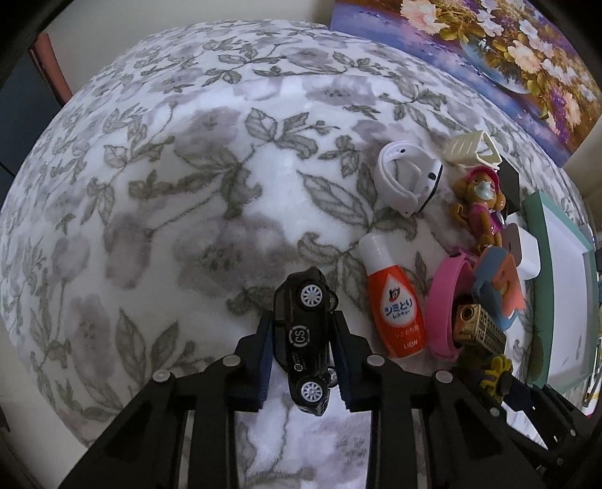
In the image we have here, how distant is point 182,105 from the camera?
16.9cm

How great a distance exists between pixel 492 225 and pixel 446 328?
0.327 ft

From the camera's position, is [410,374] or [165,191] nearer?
[410,374]

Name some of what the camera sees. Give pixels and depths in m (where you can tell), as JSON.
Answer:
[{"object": "white watch", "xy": [407, 179], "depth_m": 0.162}, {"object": "orange stain-remover bottle", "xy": [395, 301], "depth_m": 0.117}, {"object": "flower painting", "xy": [499, 56]}, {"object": "pink band", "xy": [446, 297]}, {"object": "black toy car", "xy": [302, 343], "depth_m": 0.100}]

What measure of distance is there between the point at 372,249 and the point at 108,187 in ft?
0.72

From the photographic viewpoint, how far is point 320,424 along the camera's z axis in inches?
4.37

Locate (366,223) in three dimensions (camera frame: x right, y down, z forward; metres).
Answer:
(0.044, -0.023, 0.148)

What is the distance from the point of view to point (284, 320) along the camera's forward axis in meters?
0.10

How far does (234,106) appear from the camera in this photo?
174 millimetres

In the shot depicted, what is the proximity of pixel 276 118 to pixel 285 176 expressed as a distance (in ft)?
0.21

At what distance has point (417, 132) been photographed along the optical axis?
18.1cm

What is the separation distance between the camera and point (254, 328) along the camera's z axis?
12.6 centimetres

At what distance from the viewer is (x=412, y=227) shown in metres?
0.15

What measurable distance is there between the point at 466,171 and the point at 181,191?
0.833 feet

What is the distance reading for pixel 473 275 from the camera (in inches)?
4.59

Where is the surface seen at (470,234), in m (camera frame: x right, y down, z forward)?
(0.141, -0.020, 0.154)

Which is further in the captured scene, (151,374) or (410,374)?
(151,374)

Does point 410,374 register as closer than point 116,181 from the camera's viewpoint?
Yes
